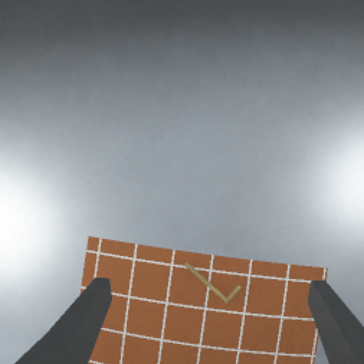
- How far is the hex key @ <215, 290> away from point <26, 6>? In m, please.
= 0.581
- Find the depth of the hex key @ <215, 290>. In m, please.
= 0.402
- dist point <284, 215> to point <361, 58>? In m, please.
= 0.284
